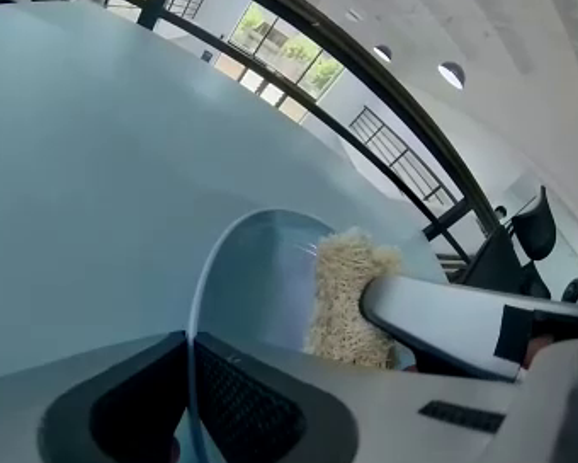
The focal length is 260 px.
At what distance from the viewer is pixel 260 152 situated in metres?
0.339

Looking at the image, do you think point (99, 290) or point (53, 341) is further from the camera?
point (99, 290)

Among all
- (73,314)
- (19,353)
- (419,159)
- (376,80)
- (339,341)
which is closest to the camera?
(19,353)

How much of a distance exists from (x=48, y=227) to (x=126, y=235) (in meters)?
0.046

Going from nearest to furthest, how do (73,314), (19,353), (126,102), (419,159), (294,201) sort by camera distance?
(19,353) → (73,314) → (126,102) → (294,201) → (419,159)

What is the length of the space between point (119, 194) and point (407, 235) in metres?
0.662

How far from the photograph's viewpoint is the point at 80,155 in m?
0.128

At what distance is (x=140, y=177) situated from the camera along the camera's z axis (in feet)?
0.523

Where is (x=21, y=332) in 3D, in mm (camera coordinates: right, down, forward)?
(-102, 47, 63)

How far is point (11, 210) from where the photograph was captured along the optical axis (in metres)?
0.077

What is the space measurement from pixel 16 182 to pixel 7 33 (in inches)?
10.23

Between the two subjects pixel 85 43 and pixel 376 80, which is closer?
pixel 85 43

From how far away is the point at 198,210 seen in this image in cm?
18.5

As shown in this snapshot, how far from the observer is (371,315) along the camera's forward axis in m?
0.131

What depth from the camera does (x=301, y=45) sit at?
538.2cm

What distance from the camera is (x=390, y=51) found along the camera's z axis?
5405 millimetres

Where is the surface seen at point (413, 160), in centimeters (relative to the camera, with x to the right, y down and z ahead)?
(245.8, -127.5, 497.3)

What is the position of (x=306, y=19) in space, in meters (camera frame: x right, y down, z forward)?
(0.096, -0.579, 0.604)

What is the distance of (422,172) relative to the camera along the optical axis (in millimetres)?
4786

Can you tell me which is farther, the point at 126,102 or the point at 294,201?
the point at 294,201

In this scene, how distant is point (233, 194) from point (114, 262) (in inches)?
5.35

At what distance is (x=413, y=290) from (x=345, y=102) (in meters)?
7.010

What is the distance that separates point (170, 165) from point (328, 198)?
0.265 meters
